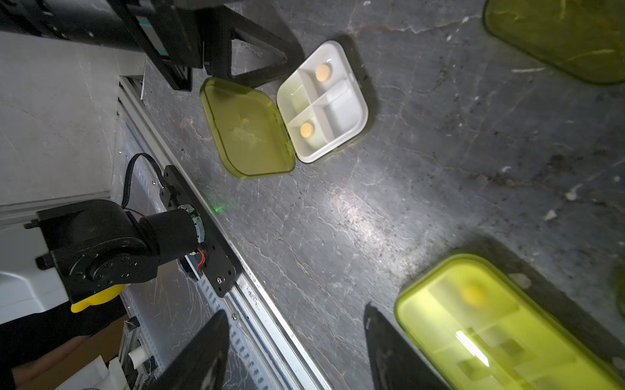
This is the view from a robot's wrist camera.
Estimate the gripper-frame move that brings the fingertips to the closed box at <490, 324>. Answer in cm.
Right: 10.9 centimetres, down: 3.2 centimetres, forward: 2.1 centimetres

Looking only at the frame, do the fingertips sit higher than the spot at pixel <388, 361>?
Yes

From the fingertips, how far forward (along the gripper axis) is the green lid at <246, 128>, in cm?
11.1 centimetres

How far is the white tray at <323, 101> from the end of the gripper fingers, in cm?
13.8 centimetres

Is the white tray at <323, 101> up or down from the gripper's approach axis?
Up

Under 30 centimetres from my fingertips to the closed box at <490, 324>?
Yes

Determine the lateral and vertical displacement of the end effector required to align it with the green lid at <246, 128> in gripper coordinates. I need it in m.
Left: 0.044 metres, up: 0.055 metres

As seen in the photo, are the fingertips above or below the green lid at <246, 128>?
Below

